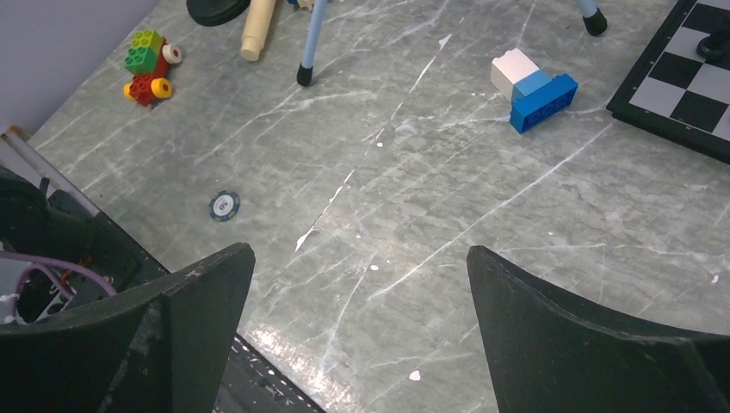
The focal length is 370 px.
whats the distance to the chip from the gripper fingers 34.2 cm
